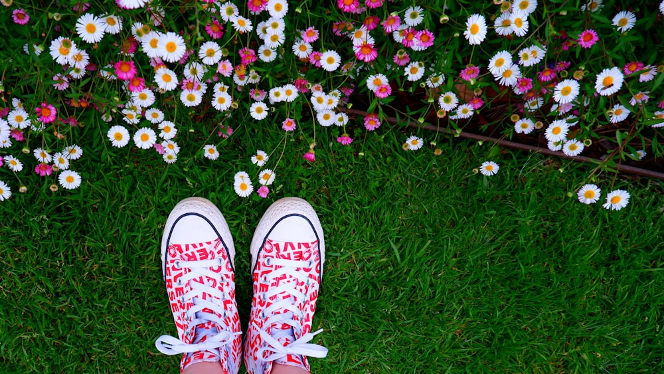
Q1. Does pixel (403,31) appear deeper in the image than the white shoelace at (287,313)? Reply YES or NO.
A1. NO

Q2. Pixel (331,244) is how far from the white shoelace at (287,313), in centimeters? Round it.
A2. Roughly 11 centimeters in a straight line.

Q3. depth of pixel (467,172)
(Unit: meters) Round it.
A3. That's 0.71 meters.

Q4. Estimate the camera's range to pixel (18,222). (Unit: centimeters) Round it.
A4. It's 69 centimeters away.

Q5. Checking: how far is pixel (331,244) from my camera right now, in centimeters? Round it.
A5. I'd say 72 centimeters.

